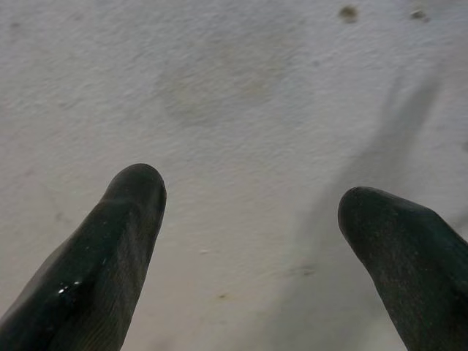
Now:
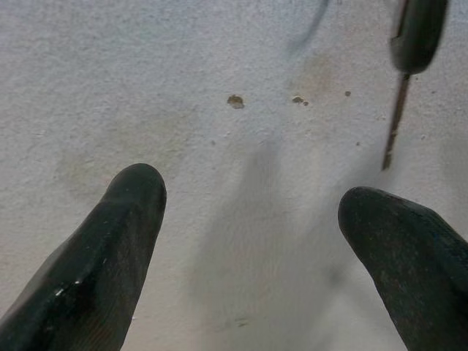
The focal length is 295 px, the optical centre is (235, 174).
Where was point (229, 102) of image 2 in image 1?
[341, 14]
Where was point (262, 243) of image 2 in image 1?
[345, 185]
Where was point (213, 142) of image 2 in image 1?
[316, 63]
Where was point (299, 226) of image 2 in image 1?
[388, 169]
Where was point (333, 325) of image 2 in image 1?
hidden
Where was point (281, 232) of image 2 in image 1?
[367, 174]
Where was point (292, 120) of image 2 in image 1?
[406, 41]
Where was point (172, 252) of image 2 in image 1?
[253, 185]
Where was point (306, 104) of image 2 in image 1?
[427, 20]
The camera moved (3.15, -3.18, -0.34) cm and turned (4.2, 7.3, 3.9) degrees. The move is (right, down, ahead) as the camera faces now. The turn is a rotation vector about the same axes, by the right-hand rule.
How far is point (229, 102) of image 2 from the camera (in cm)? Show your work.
Same point in image 1: (341, 14)
Lens distortion: small
With the camera's turn undone = (341, 14) rotated by (-4.2, -7.3, -3.9) degrees = (288, 41)
Shift in y = 41 - 102 = -61 px
Pixels from centre = 41 - 174 = -133 px
Depth = (focal length * move down - pixels from centre * move ahead) / shift = (295 * (-3.18) - (-133) * (-0.34)) / (-61) = (-938.1 - 45.22) / (-61) = -983.32 / (-61) = 16.1 cm
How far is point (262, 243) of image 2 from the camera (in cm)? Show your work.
Same point in image 1: (345, 185)
Lens distortion: small
With the camera's turn undone = (345, 185) rotated by (-4.2, -7.3, -3.9) degrees = (306, 200)
Shift in x = 306 - 262 = 44 px
Pixels from centre = 306 - 235 = 71 px
Depth = (focal length * move right - pixels from centre * move ahead) / shift = (295 * 3.15 - 71 * (-0.34)) / 44 = (929.25 - (-24.14)) / 44 = 953.39 / 44 = 21.7 cm
